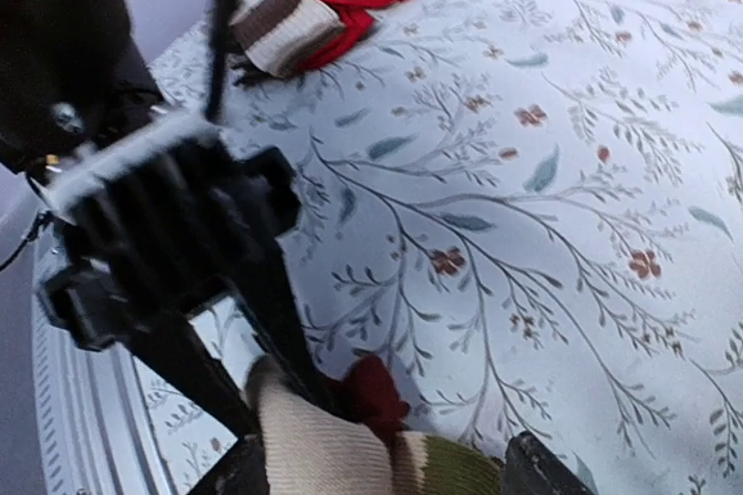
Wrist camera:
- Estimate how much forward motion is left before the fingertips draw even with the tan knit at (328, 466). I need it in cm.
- 1.7 cm.
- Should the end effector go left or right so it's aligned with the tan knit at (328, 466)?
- Left.
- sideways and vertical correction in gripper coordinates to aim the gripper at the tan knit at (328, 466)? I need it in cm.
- 1.7 cm to the left / 3.0 cm down.
